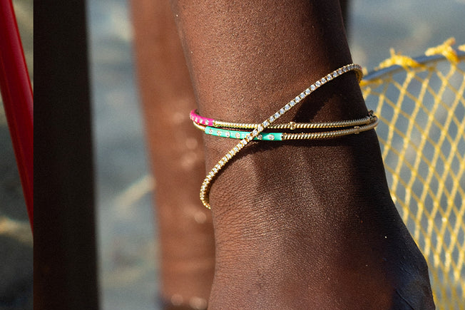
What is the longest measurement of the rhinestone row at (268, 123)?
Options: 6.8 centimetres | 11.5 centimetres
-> 6.8 centimetres
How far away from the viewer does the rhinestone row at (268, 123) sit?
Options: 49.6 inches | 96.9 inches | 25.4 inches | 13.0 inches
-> 13.0 inches
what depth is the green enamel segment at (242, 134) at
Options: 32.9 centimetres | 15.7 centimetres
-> 32.9 centimetres
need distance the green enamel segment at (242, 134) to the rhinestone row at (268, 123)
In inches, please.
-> 0.4 inches.
